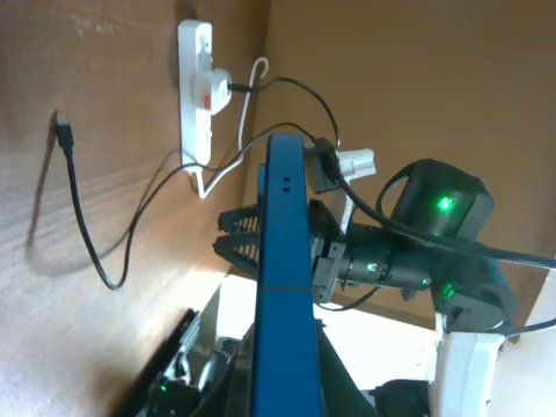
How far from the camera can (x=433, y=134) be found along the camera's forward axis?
0.857m

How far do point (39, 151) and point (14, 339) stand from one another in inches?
6.02

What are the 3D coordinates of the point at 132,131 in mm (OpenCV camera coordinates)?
(-157, -83, 410)

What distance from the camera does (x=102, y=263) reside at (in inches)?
16.07

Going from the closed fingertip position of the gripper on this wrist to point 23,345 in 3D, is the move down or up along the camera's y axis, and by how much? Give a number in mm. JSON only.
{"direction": "down", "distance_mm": 80}

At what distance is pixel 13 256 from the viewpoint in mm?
286

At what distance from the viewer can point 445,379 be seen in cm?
40.4

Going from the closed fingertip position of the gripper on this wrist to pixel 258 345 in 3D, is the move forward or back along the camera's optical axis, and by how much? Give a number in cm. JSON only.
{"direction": "back", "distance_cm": 2.0}

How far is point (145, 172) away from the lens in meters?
0.458

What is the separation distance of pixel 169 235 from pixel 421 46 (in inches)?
26.29

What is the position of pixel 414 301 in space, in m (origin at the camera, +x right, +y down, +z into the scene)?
(0.368, 0.252, 1.002)

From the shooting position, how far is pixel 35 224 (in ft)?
0.988

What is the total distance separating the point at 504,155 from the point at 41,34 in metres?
0.888

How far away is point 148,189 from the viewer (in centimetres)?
47.8

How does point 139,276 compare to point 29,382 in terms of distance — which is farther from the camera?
point 139,276

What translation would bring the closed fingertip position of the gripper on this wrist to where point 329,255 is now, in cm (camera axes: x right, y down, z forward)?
(4.0, 0.4, 21.1)

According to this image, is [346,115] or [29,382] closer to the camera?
[29,382]

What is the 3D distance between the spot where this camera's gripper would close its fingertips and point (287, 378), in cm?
2.5

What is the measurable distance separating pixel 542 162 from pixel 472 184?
0.679m

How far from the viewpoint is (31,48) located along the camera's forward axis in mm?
264

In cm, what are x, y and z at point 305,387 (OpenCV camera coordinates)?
(0.5, 3.3, 6.8)

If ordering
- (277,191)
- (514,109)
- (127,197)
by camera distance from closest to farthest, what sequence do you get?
(277,191) → (127,197) → (514,109)

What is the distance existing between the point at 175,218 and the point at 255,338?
1.722 feet

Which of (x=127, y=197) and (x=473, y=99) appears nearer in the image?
(x=127, y=197)

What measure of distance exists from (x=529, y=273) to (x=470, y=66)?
518 mm

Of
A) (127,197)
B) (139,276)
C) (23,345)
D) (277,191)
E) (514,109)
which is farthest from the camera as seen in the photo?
(514,109)

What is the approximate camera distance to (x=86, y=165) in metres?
0.346
